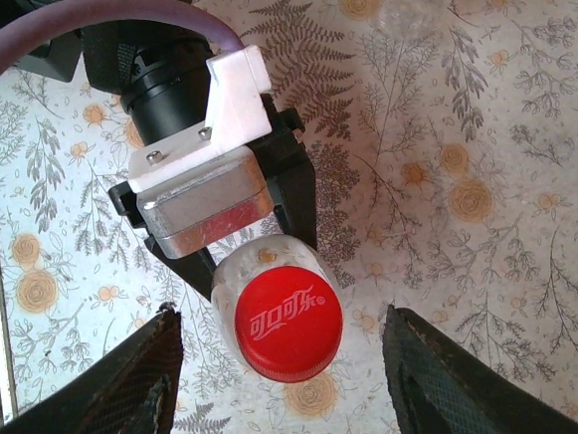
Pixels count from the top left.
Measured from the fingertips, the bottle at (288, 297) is 1.5 in away.
